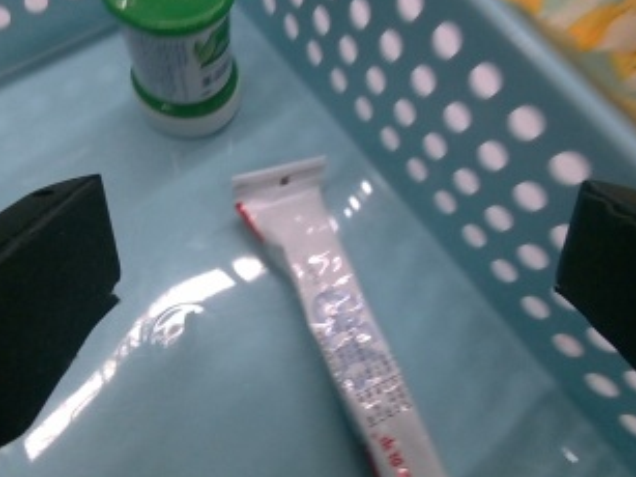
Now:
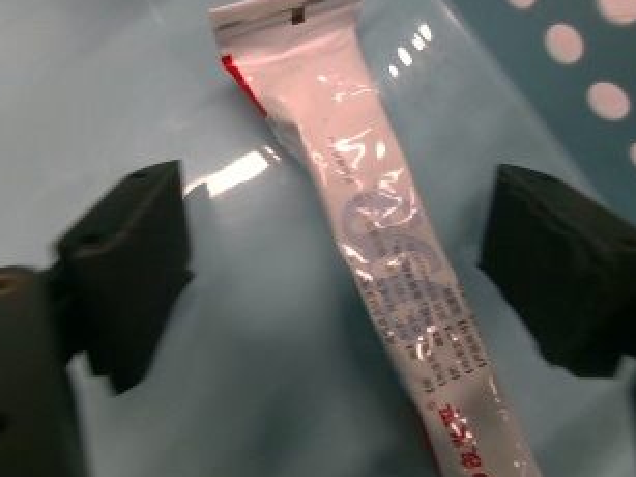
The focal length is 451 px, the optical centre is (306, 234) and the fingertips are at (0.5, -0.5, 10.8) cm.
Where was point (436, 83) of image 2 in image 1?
[373, 223]
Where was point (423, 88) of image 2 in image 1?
[365, 225]
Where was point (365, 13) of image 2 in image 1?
[326, 178]
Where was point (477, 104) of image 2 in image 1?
[400, 237]
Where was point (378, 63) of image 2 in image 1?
[335, 209]
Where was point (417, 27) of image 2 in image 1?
[360, 187]
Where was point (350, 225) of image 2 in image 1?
[317, 311]
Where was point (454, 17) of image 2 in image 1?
[383, 182]
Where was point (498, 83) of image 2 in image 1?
[413, 224]
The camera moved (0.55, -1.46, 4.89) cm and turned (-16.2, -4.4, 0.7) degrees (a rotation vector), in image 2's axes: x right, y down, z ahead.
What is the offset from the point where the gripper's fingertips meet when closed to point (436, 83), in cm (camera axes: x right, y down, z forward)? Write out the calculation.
In image 1: (373, 223)
Lens distortion: small
With the camera's turn undone = (373, 223) rotated by (16.2, 4.4, -0.7) degrees = (412, 89)
Shift in x = 412 - 436 = -24 px
Pixels from centre = 412 - 306 = 106 px
Depth = (focal length * move right - pixels from centre * move ahead) / shift = (451 * 0.55 - 106 * 4.89) / (-24) = (248.05 - 518.34) / (-24) = -270.29 / (-24) = 11.3 cm
Right of the camera = (x - centre x) * depth / focal length = (436 - 306) * 11.3 / 451 = 3.3 cm
Down from the camera = (y - centre y) * depth / focal length = (83 - 234) * 11.3 / 451 = -3.8 cm
Offset = (right, down, depth) - fingertips = (3.3, -3.8, 11.3) - (0.5, -0.5, 10.8) = (2.8, -3.3, 0.5) cm
Would the fingertips close on that exact spot? no
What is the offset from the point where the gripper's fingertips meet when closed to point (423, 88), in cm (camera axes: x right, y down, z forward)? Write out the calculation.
In image 1: (365, 225)
Lens distortion: small, but the parallax is too slight for a reliable depth
Depth ≈ 11.3 cm
Right of the camera = (x - centre x) * depth / focal length = (423 - 306) * 11.3 / 451 = 2.9 cm
Down from the camera = (y - centre y) * depth / focal length = (88 - 234) * 11.3 / 451 = -3.7 cm
Offset = (right, down, depth) - fingertips = (2.9, -3.7, 11.3) - (0.5, -0.5, 10.8) = (2.4, -3.2, 0.5) cm
Would the fingertips close on that exact spot? no
